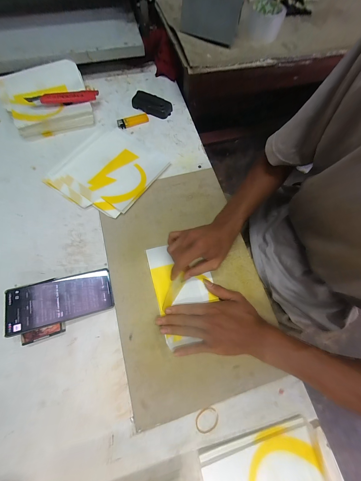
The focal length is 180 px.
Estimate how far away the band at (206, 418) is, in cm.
29.2
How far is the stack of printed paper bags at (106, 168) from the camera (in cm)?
42.1
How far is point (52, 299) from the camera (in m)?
0.317
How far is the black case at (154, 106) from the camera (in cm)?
48.9
